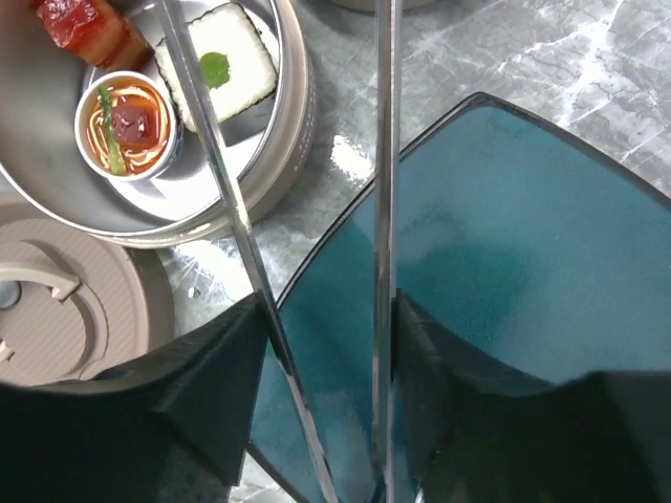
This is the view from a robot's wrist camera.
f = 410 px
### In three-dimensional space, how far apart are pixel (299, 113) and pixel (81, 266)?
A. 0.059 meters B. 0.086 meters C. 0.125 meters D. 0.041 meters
C.

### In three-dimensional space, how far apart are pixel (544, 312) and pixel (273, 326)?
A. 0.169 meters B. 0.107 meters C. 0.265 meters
B.

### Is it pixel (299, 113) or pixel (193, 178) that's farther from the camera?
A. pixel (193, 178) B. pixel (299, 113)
A.

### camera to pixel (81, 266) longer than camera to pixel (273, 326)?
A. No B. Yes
B.

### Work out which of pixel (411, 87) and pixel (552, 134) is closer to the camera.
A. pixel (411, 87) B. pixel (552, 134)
B.

